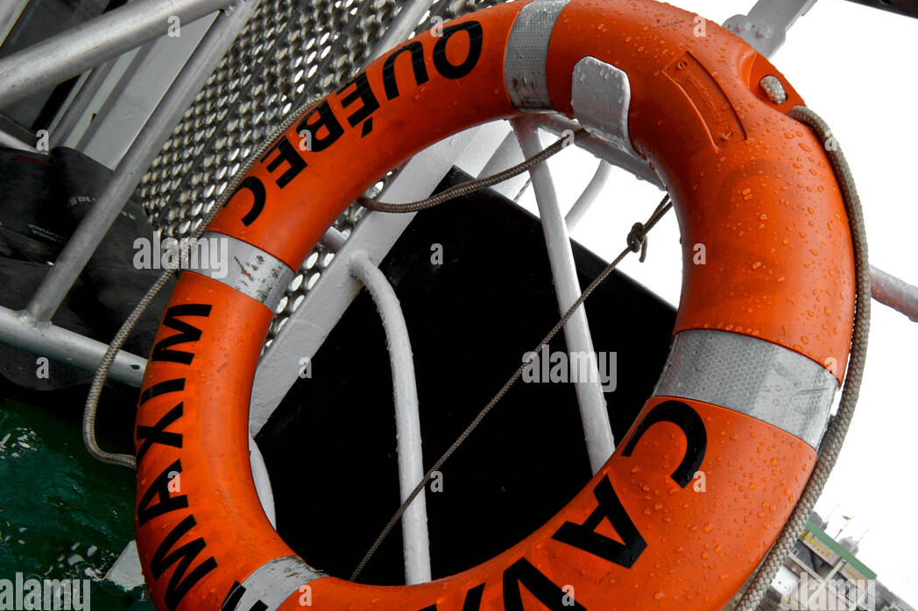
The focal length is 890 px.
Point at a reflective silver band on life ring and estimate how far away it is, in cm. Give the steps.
Position in the image: (751, 382)
Opposite edges: (668, 354), (830, 404)
Apparent span = sqrt((830 - 668)**2 + (404 - 354)**2) = 170 px
Real span ~ 14.0 cm
Distance = focal length * real span / apparent span = 890 * 14.0 / 170 = 73.3 cm
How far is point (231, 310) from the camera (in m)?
0.989
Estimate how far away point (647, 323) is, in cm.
104.5
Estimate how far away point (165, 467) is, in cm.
90.7
